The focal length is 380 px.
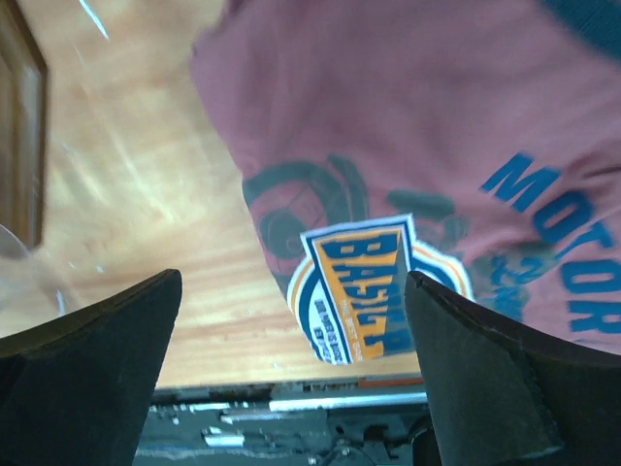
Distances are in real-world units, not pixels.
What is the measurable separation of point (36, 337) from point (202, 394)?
1.024ft

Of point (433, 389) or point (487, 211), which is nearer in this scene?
point (433, 389)

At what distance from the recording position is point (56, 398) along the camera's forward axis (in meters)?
0.076

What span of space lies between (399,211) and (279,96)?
3.79 inches

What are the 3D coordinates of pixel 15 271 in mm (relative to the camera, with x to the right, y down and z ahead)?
(-256, 36, 327)

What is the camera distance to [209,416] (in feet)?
1.218

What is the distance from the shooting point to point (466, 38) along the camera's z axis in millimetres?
182

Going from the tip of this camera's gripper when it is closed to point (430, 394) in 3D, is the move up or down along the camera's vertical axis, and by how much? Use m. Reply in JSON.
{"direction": "down", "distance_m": 0.033}

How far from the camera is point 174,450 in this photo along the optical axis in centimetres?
41.1

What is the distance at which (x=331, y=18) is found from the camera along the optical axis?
0.190 meters

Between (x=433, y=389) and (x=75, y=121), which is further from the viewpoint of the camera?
(x=75, y=121)

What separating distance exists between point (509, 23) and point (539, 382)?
175mm

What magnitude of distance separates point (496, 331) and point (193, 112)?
204 millimetres

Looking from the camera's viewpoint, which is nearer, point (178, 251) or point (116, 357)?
point (116, 357)

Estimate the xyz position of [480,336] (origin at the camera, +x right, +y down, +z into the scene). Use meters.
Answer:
(0.040, 0.024, 0.086)

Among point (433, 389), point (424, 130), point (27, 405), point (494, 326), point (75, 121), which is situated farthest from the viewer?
point (75, 121)

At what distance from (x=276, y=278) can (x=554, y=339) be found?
0.624ft

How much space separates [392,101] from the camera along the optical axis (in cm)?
20.2

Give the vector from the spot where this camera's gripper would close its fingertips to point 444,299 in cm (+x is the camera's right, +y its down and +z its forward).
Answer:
(4.7, 0.1, -3.9)

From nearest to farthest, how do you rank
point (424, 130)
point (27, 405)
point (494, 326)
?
point (27, 405), point (494, 326), point (424, 130)

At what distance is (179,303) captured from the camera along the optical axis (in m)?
0.149

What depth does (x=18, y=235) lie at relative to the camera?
0.293 metres

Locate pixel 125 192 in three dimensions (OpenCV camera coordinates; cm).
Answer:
(-12.8, -2.7, 26.5)

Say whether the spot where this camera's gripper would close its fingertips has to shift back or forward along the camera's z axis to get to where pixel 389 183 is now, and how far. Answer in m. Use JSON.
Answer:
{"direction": "forward", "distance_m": 0.073}

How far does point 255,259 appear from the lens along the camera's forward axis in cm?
27.0

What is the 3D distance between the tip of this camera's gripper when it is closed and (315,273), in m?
0.095

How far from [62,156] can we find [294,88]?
0.174 meters
